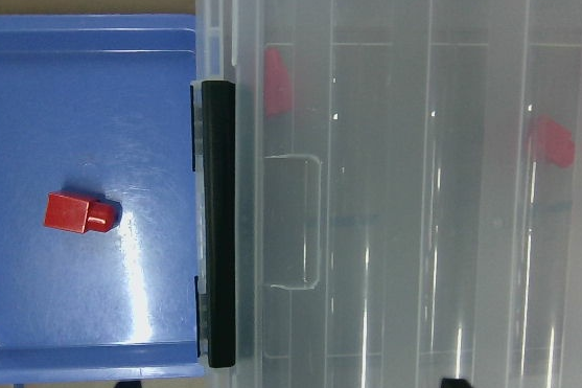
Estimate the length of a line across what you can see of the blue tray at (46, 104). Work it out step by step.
True size ~ 33.2 cm
Edge pixels: (59, 16), (66, 380)
Apparent size = sqrt((66 - 59)**2 + (380 - 16)**2) = 364 px
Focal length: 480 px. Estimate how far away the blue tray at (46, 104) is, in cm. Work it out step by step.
Depth = focal length * true size / apparent size = 480 * 33.2 / 364 = 43.8 cm
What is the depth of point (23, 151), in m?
0.456
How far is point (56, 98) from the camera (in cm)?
45.2
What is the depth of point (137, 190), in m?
0.464
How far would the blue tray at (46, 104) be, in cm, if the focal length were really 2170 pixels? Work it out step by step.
Depth = focal length * true size / apparent size = 2170 * 33.2 / 364 = 197.9 cm
